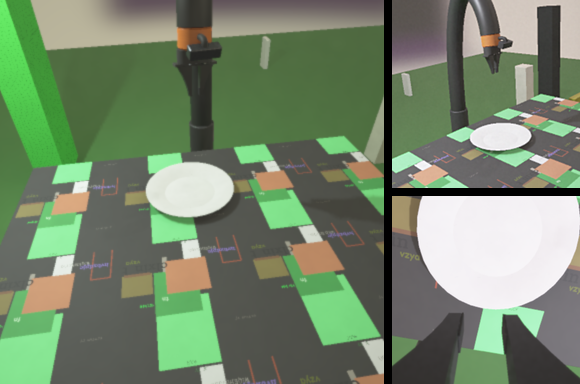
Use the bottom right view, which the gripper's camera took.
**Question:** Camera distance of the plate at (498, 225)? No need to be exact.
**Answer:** 13 in.

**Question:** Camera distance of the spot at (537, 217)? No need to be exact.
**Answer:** 13 in.

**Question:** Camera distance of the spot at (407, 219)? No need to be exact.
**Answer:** 13 in.

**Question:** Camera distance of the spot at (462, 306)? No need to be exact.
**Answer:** 15 in.

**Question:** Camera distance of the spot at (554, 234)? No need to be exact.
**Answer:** 14 in.

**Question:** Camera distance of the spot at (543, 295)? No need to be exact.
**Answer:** 15 in.

